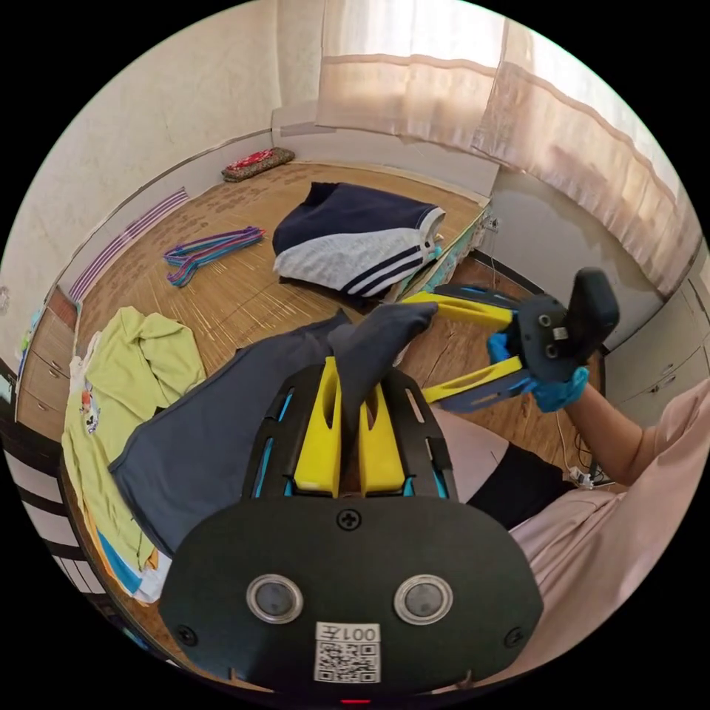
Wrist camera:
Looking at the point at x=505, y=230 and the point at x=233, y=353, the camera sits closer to the point at x=233, y=353.
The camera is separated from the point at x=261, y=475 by 6 cm.
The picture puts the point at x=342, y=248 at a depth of 35 cm.
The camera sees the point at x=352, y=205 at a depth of 37 cm.
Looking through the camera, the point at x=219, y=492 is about 26 cm away.
